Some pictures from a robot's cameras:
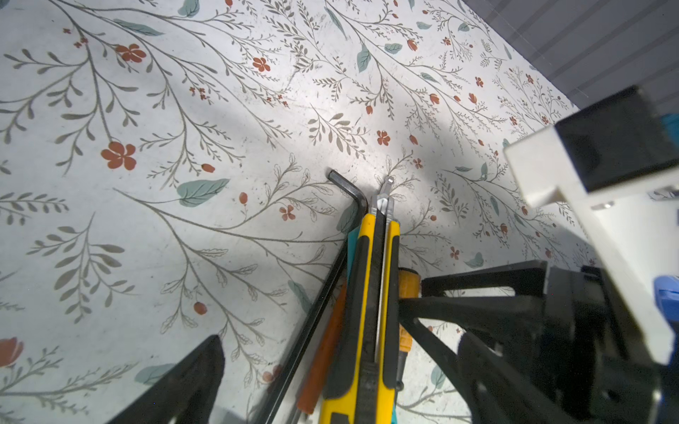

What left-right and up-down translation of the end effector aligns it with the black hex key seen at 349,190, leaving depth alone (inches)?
right by 0.4 inches, up by 0.5 inches
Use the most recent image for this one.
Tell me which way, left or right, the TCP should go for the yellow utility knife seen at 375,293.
right
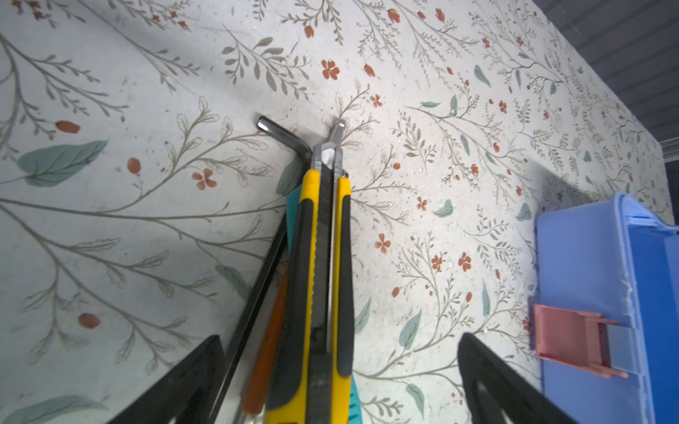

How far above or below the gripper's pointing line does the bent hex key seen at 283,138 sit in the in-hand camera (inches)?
up by 2.2 inches
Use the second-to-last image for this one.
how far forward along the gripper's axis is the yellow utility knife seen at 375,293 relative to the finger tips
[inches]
2.1 inches
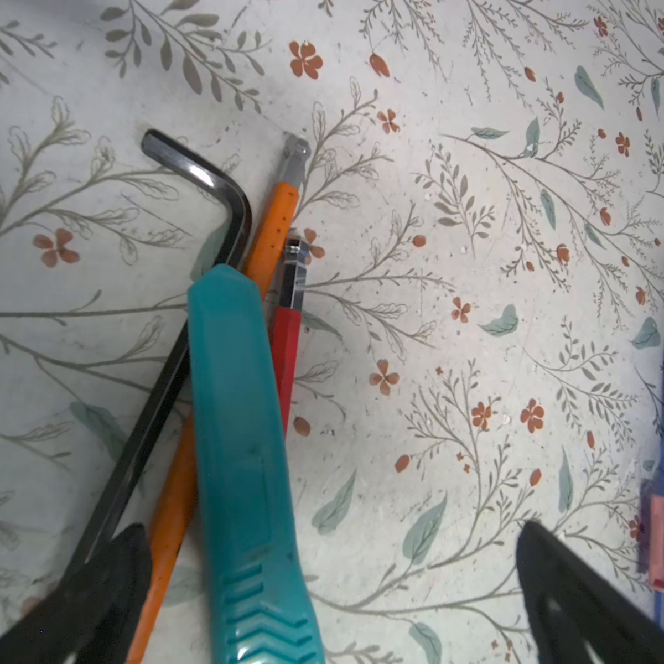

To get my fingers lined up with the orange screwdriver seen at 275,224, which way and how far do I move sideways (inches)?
left by 0.8 inches
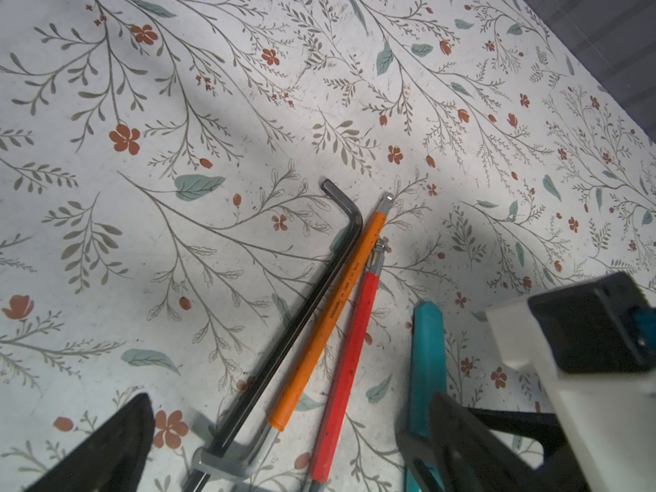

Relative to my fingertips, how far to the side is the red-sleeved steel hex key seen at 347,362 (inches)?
right by 1.6 inches
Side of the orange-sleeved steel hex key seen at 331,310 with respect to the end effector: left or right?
right
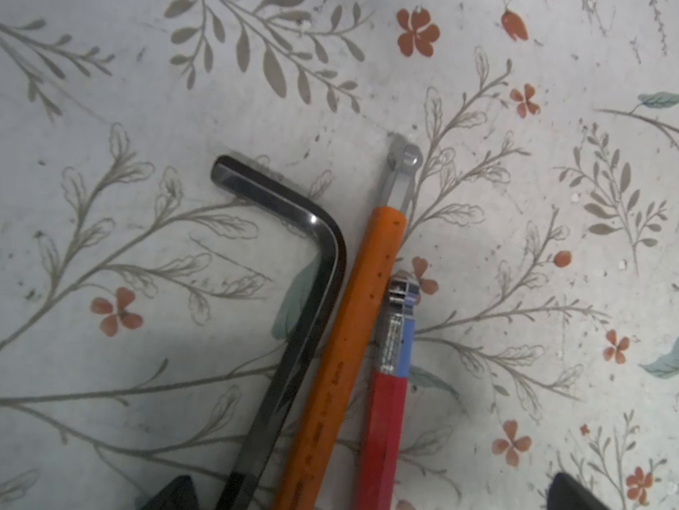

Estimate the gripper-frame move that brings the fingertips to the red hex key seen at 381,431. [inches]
right by 0.2 inches, up by 0.2 inches, forward by 0.6 inches
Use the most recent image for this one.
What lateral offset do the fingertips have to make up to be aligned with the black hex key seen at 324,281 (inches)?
left by 0.5 inches
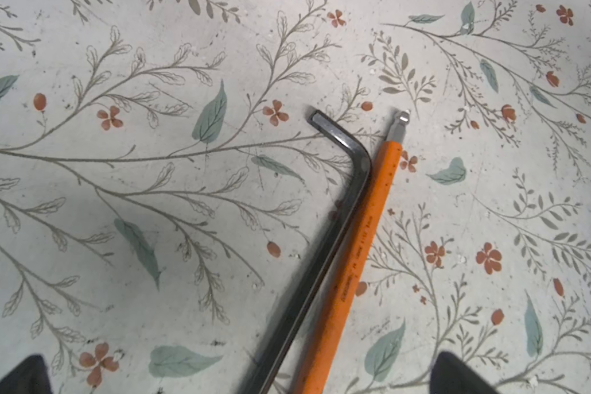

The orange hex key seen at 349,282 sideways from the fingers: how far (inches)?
right by 2.2 inches
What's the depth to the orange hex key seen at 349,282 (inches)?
7.4 inches
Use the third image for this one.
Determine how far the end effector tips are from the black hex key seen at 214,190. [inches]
4.7 inches
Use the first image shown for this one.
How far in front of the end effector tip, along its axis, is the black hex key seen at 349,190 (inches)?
5.0 inches
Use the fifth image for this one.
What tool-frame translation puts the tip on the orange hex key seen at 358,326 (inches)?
left by 0.1 inches, up by 1.3 inches, forward by 1.1 inches
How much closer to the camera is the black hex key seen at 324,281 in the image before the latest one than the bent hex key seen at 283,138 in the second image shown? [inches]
2.1 inches
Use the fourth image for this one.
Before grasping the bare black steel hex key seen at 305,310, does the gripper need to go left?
no
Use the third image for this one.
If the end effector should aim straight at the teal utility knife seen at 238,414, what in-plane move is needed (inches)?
left by 1.1 inches, up by 0.5 inches
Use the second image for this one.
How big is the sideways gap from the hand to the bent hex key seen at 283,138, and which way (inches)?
left by 1.4 inches
